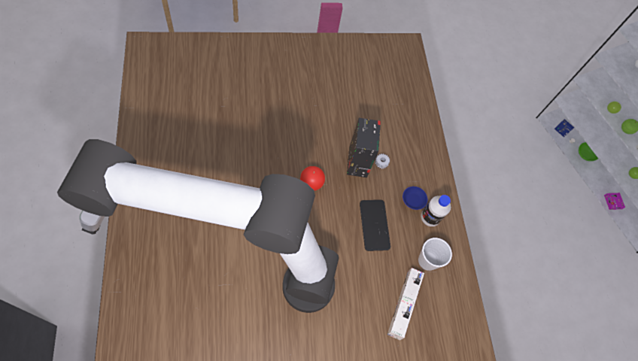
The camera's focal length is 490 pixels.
Query: what's the real distance the box at (363, 147) to the gear at (380, 162)
Answer in m. Just the number.
Result: 0.17
Query: Could you estimate how far the surface at (265, 304) is from the camera? Answer in m. Just the number.
Result: 1.31
Query: Checking: how far is the bowl at (414, 198) from my camera right now? Answer in m. Just the number.
Result: 1.49
Query: What distance is the gear at (380, 162) from the camera at? Answer in m. Just the number.
Result: 1.51
Query: Which sits further from the lens, the surface at (87, 174) or the surface at (257, 98)?
Result: surface at (257, 98)
